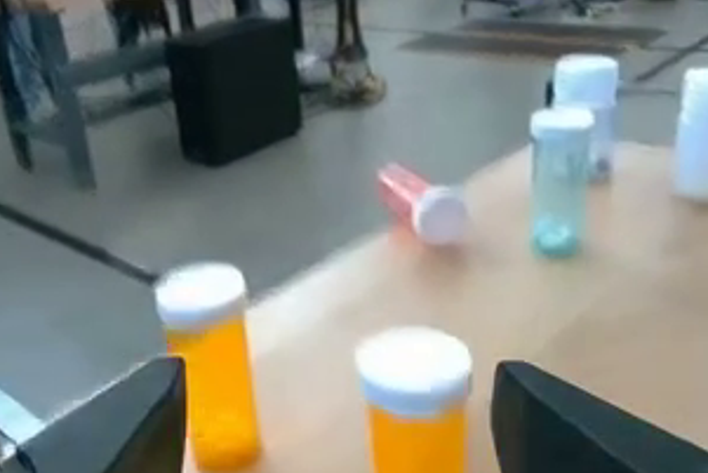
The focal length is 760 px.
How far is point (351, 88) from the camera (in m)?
4.109
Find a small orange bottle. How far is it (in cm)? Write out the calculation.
Pixel: (412, 361)
Endpoints: (372, 454), (464, 454)
Size in pixels = 464 - 372 = 92 px
True size: about 2.1 cm
Distance from the camera = focal length * true size / size in pixels = 760 * 2.1 / 92 = 17.3 cm
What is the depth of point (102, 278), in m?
2.574
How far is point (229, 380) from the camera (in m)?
0.225
